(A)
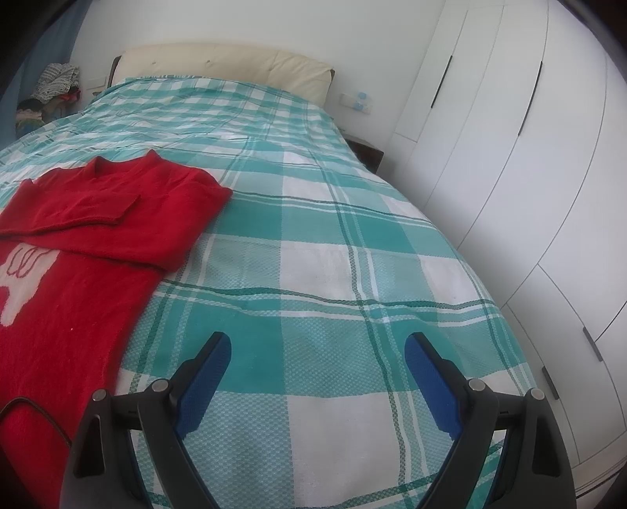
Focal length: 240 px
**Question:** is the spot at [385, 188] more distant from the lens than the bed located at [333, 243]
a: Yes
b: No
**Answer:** a

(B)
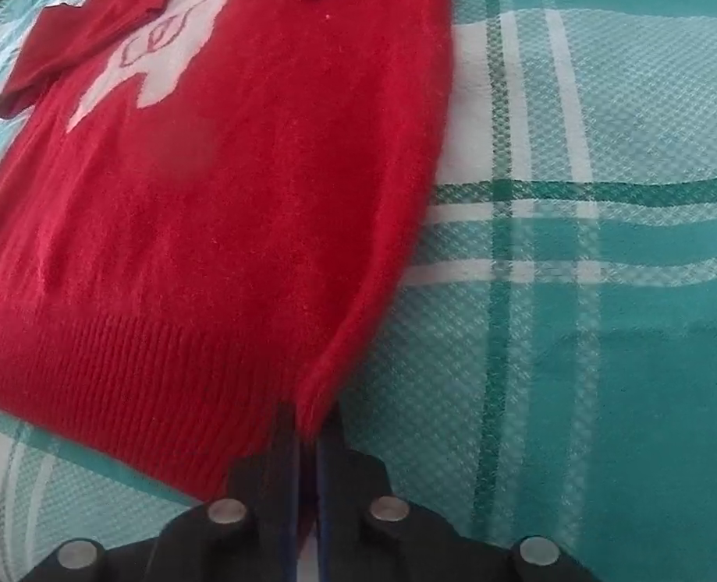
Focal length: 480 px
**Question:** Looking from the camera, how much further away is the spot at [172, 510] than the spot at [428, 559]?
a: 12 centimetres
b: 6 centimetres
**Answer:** b

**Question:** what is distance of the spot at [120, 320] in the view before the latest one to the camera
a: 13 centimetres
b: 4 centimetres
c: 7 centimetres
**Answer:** a

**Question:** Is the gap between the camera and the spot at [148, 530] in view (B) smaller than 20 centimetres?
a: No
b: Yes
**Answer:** b

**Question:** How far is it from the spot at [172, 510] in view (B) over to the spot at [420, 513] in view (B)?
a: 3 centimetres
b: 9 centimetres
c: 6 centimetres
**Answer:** b

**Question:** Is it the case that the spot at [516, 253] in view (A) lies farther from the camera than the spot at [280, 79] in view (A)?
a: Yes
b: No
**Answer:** b

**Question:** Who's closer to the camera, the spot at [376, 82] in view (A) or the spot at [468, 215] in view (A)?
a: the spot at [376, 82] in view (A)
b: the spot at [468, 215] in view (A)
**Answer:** b

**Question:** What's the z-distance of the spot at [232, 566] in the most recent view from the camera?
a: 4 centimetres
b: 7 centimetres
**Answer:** b

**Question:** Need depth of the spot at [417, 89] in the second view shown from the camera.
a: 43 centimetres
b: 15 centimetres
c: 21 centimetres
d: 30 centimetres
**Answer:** b

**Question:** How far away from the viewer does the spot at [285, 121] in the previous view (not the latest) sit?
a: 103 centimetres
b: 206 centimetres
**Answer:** a

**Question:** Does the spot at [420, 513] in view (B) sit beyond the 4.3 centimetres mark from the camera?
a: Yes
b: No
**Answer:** a

